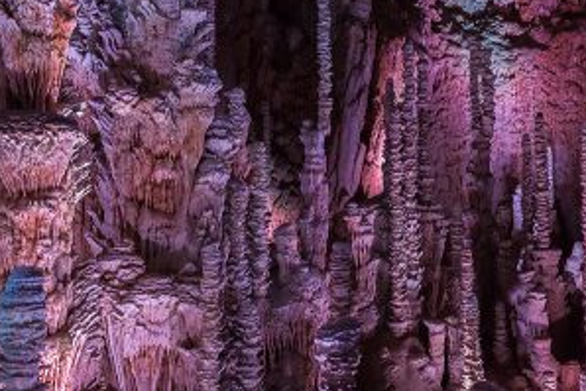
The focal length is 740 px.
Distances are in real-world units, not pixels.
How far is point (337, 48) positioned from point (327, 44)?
2.63 meters

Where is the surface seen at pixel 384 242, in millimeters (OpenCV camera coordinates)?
(1653, 839, 13283)

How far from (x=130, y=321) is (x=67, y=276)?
3.97ft

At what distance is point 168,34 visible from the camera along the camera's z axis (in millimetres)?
8204

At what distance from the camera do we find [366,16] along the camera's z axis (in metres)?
15.4

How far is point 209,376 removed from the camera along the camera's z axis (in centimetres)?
762

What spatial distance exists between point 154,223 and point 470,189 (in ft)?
25.9

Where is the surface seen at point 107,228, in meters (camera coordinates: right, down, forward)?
(-2.06, 0.36, 8.36)

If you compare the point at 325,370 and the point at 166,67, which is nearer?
the point at 325,370

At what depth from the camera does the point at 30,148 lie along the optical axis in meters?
6.28

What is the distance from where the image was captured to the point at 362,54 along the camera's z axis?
1559cm

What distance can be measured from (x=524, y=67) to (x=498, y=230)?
3741 millimetres

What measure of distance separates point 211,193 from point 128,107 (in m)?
1.30

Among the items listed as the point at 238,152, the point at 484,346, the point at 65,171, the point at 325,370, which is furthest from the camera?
the point at 484,346

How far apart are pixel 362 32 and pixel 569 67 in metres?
4.53

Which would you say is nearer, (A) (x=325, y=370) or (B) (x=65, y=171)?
(A) (x=325, y=370)

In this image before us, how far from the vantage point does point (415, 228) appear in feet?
37.3

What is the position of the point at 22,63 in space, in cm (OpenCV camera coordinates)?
(-233, -114, 642)

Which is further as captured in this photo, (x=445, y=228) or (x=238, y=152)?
(x=445, y=228)

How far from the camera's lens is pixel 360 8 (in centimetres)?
1530

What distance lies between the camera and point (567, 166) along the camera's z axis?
15.4m

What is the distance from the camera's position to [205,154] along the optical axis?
8.32 meters

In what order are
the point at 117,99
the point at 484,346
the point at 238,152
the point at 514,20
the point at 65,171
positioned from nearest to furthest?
the point at 65,171 < the point at 117,99 < the point at 238,152 < the point at 484,346 < the point at 514,20
